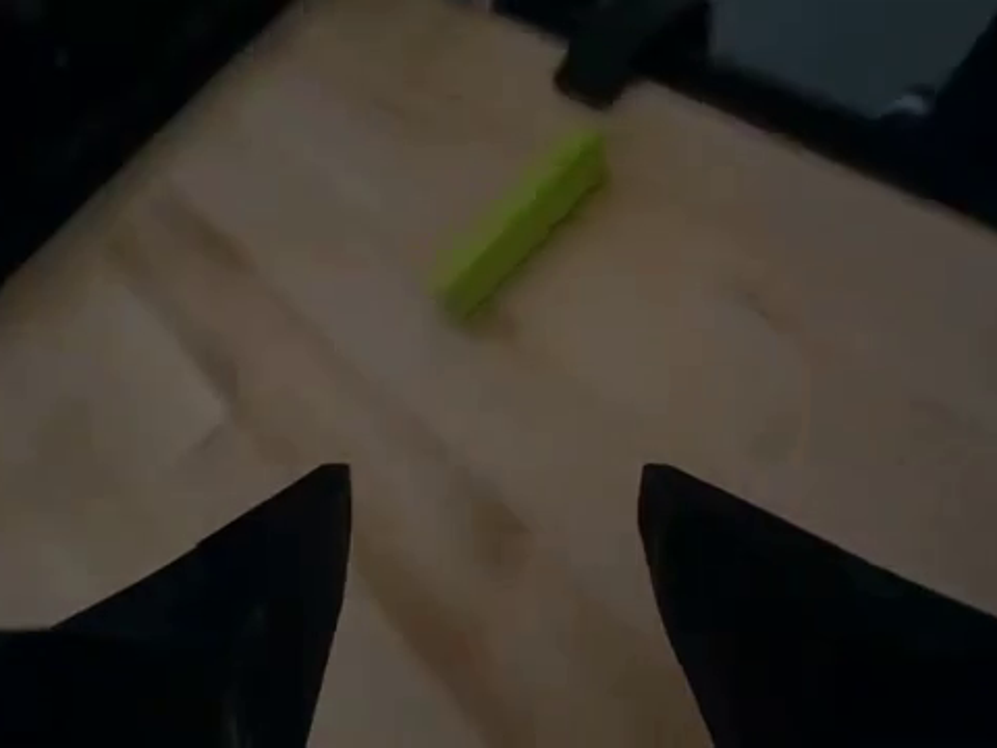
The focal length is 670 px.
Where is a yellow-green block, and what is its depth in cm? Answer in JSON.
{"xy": [480, 266], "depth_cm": 22.3}
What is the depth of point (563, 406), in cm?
21.4
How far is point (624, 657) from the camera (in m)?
0.178
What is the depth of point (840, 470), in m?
0.178
